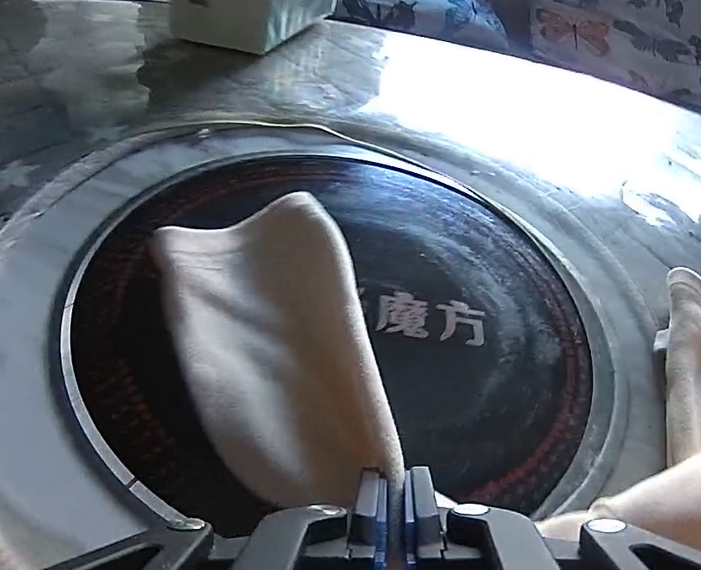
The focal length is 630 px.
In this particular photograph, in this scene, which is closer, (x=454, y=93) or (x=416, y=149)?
(x=416, y=149)

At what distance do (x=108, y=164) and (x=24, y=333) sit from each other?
4.58 inches

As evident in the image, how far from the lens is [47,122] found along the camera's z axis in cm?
32.2

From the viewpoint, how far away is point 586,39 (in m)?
1.578

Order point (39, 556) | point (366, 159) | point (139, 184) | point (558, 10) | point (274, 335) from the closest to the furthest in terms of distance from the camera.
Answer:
point (39, 556)
point (274, 335)
point (139, 184)
point (366, 159)
point (558, 10)

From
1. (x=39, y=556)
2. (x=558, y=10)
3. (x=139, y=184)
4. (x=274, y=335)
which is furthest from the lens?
(x=558, y=10)

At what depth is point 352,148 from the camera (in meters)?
0.344

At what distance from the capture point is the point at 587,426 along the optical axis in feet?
0.737

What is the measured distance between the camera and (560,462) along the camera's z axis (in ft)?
0.690

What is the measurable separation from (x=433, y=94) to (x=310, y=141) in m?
0.121

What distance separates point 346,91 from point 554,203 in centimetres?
15.6

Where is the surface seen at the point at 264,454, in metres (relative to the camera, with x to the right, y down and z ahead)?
(-0.026, 0.050, 0.180)

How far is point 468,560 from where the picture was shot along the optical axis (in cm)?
9.1

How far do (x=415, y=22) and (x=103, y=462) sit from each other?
4.860ft

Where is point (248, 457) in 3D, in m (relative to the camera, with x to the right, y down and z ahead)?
(-0.031, 0.052, 0.182)

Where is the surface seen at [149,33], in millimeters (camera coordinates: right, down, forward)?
(-155, -192, 432)

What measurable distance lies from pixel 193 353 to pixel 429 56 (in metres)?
0.355

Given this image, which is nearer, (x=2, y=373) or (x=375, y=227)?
(x=2, y=373)

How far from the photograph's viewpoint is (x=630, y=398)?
0.781 feet

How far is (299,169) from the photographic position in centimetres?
32.1

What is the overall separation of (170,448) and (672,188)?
0.362 m

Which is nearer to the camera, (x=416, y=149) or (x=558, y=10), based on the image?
(x=416, y=149)

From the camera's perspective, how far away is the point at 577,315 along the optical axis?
274 mm
